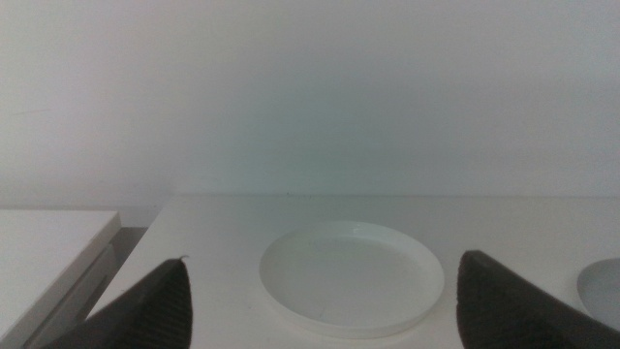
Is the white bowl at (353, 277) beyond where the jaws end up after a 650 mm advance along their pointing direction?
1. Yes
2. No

2

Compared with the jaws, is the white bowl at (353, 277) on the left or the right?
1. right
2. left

1

